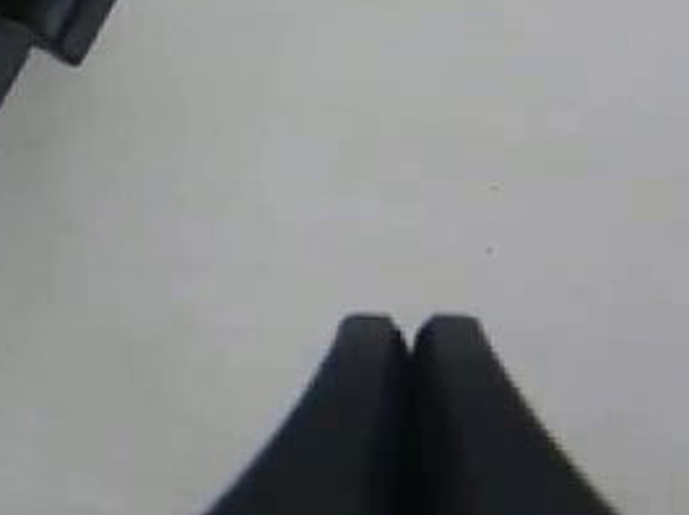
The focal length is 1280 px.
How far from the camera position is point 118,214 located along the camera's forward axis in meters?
0.365

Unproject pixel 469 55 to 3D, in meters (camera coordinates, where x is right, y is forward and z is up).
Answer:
(0.041, 0.412, 0.065)

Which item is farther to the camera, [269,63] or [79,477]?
[269,63]

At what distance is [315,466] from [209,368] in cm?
27.2

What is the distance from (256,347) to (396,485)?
272mm

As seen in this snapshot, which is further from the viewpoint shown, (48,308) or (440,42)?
(440,42)

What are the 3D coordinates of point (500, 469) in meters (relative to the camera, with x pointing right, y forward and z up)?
(0.011, 0.090, -0.014)

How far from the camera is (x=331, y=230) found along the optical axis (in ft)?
1.249

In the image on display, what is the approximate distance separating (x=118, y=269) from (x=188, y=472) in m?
0.058

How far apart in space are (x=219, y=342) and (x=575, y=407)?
0.107 metres

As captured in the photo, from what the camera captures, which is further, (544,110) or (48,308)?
(544,110)

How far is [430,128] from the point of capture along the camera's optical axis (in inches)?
15.75

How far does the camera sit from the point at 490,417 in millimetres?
98

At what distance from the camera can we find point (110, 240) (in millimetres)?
362

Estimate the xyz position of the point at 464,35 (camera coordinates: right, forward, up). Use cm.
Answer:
(3.9, 41.4, 7.3)

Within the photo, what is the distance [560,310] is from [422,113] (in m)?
0.074

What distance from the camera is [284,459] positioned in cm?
9.1

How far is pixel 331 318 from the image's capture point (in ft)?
1.223

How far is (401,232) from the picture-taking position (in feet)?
1.269

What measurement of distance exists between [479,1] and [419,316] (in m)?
0.112

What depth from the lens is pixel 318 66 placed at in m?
0.396
